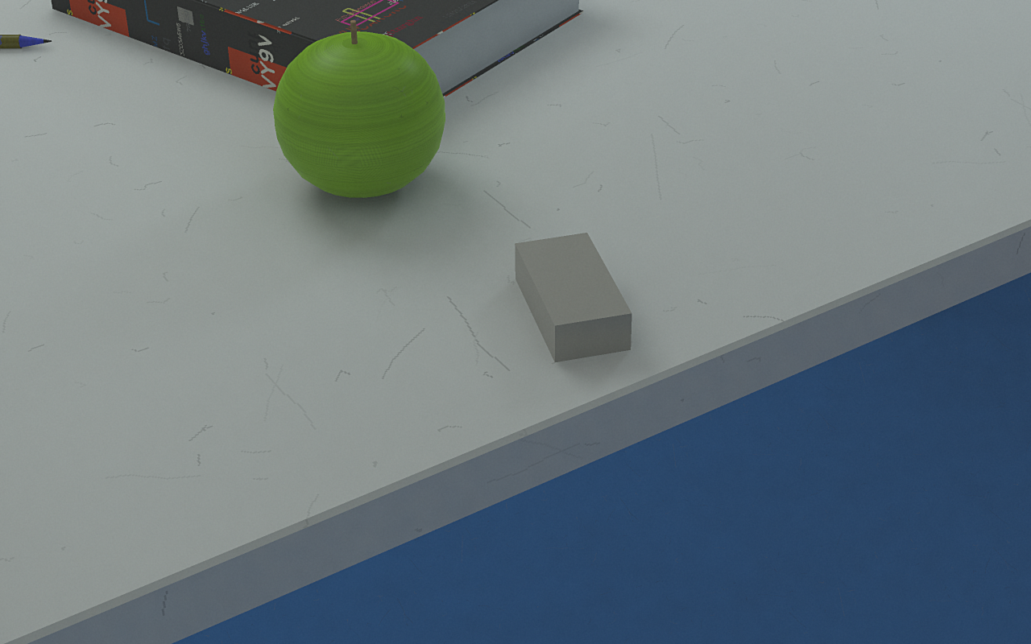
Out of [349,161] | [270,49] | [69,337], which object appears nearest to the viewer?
[69,337]

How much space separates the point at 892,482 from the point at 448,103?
132.5 cm

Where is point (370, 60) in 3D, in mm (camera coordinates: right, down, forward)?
(-61, -111, 740)

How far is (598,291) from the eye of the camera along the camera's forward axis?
684 mm

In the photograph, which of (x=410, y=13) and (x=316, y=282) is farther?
(x=410, y=13)

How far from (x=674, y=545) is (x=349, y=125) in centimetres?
130.4

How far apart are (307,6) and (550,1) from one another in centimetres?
13.0

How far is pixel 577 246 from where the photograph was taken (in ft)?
2.33

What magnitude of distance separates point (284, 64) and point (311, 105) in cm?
12.0

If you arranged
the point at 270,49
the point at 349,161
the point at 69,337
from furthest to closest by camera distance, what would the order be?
the point at 270,49 → the point at 349,161 → the point at 69,337

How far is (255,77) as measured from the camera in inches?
34.15

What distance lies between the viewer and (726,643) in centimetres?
184.3

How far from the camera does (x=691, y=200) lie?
2.538 feet

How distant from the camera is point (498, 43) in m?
0.88

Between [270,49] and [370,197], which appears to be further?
[270,49]

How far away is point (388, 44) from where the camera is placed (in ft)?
2.47

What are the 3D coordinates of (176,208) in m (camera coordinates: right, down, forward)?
(-0.150, -0.050, 0.773)

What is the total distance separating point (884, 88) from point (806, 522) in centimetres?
120.0

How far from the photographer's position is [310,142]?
74.0 centimetres

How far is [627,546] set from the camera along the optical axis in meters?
1.97

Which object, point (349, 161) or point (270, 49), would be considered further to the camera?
point (270, 49)

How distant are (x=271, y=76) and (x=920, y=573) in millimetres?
1271

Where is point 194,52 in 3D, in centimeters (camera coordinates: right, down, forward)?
(-16.3, -13.7, 88.8)
